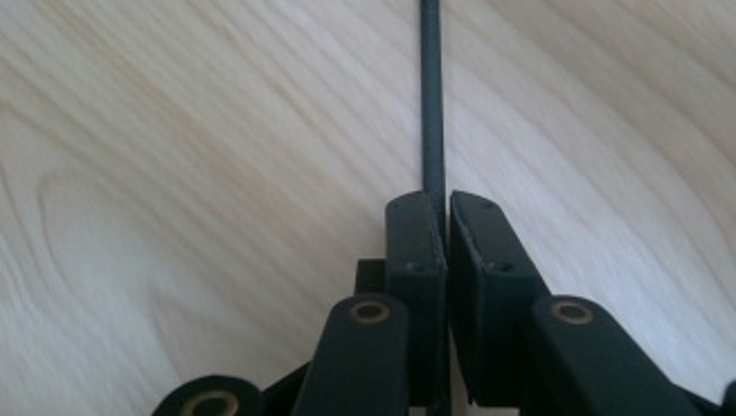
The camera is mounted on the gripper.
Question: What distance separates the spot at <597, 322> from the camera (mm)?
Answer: The spot at <597, 322> lies at roughly 65 mm from the camera.

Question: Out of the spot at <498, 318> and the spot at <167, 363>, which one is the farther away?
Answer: As for the spot at <498, 318> and the spot at <167, 363>, the farther away is the spot at <167, 363>.

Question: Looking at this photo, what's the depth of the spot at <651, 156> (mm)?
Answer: In camera coordinates, the spot at <651, 156> has a depth of 111 mm.

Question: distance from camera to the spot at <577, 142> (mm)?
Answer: Judging by eye, the spot at <577, 142> is 114 mm from the camera.

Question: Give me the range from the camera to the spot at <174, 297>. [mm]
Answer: Looking through the camera, the spot at <174, 297> is about 116 mm away.

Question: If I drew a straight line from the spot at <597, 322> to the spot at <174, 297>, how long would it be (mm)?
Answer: distance from the spot at <597, 322> to the spot at <174, 297> is roughly 91 mm

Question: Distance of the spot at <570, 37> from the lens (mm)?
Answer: The photo places the spot at <570, 37> at a depth of 119 mm.

